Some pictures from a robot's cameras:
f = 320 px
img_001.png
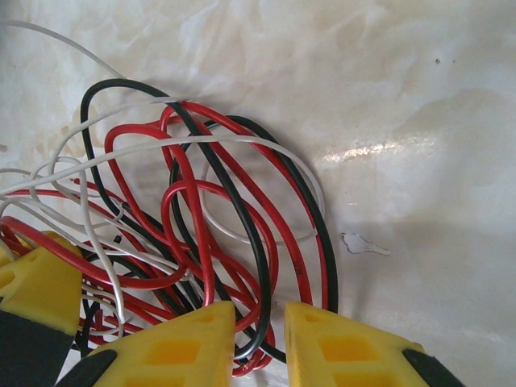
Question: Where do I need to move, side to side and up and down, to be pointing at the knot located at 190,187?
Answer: Roughly 24 millimetres to the left and 28 millimetres up.

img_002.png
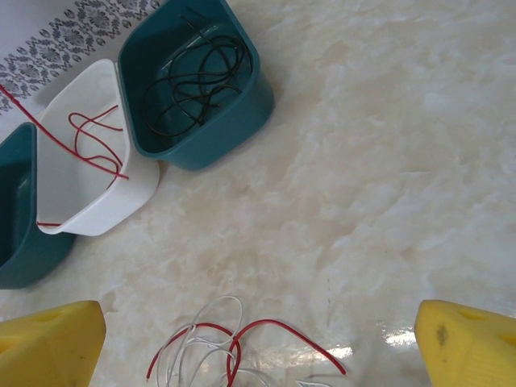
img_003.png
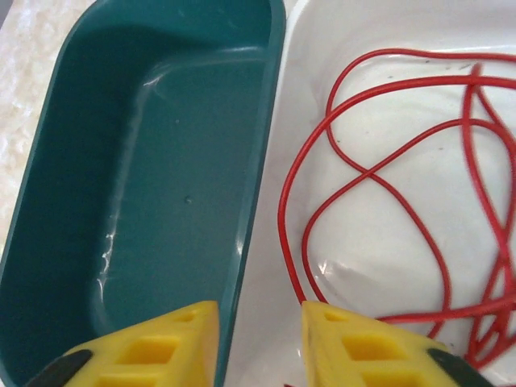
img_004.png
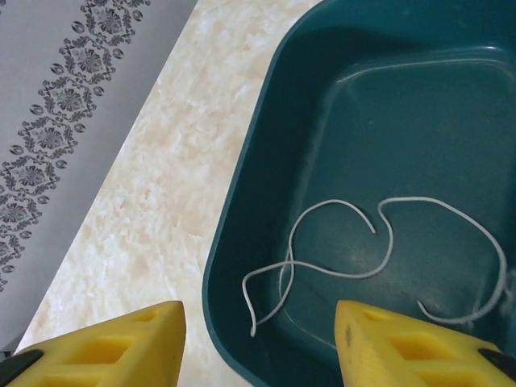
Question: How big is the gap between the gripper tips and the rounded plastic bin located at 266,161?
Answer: It measures 151 millimetres.

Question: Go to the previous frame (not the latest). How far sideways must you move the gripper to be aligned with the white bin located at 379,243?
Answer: Should be 65 millimetres to the right.

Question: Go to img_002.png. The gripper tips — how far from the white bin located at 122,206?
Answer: My estimate: 322 millimetres.

